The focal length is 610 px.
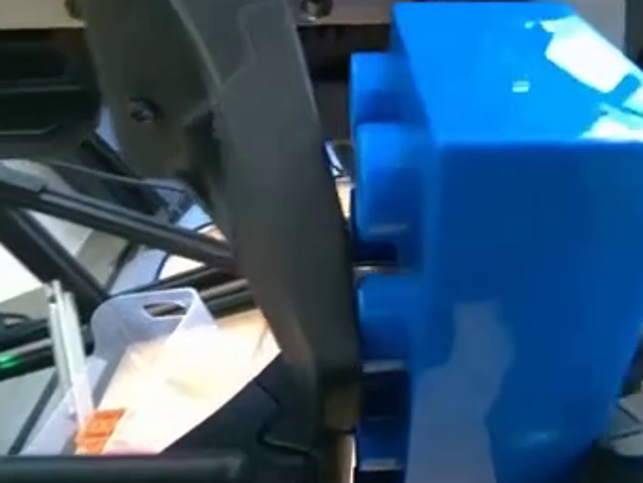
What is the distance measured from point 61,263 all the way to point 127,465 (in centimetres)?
64.0

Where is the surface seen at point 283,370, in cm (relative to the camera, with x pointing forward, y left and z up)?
(7.8, 0.5, -1.6)

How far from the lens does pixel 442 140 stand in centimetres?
4.6

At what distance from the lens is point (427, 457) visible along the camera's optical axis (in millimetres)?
67

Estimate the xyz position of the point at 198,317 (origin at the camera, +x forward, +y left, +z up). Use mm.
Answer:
(530, 103, -65)

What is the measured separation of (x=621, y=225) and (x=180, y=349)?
19.71 inches

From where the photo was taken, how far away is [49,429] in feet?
1.943

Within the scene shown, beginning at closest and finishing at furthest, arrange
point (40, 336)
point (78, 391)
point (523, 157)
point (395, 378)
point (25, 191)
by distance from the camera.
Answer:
1. point (523, 157)
2. point (395, 378)
3. point (25, 191)
4. point (78, 391)
5. point (40, 336)

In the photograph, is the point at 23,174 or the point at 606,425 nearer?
the point at 606,425

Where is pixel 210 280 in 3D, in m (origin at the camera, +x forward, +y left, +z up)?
(0.670, 0.118, -0.041)

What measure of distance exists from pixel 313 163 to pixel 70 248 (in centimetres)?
62.6

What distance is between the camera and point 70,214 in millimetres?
566

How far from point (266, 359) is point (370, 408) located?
1.618 ft

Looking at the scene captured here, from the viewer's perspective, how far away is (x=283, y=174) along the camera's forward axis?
7.4 cm

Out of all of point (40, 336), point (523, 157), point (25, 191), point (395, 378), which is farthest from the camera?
point (40, 336)

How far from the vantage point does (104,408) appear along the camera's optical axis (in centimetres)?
61.2

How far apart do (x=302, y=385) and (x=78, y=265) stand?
61.9cm

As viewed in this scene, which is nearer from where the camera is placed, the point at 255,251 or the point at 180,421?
the point at 255,251

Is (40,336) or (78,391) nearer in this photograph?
(78,391)

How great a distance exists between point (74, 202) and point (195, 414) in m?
0.217

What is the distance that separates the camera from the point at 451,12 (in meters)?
0.069

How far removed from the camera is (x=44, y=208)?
22.28 inches

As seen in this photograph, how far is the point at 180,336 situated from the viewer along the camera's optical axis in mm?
516
